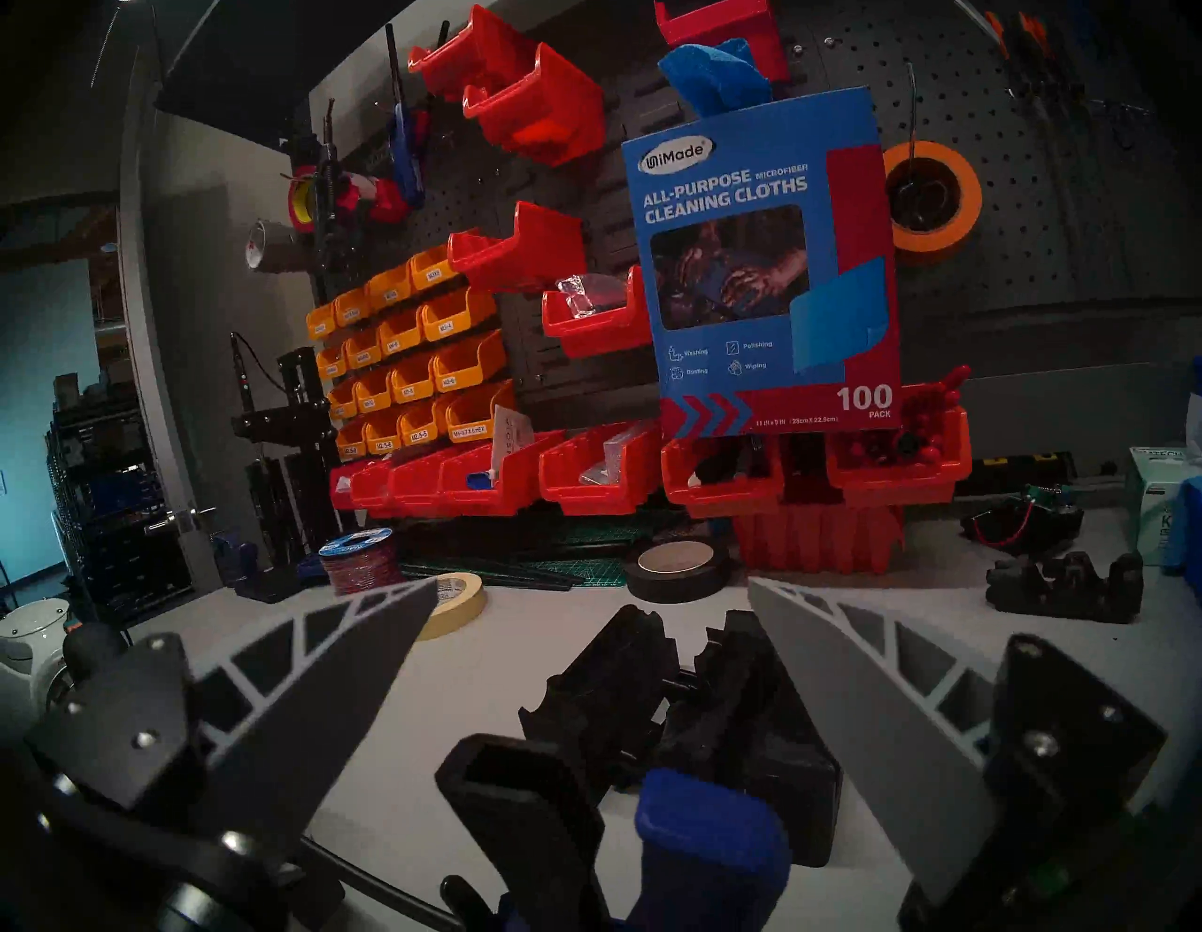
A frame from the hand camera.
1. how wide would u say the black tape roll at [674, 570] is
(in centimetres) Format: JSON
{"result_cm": 10.6}
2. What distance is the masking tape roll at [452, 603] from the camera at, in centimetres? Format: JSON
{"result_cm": 46.5}
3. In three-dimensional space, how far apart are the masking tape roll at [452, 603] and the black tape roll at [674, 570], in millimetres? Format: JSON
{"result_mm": 230}
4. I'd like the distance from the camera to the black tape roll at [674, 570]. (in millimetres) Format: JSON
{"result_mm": 447}
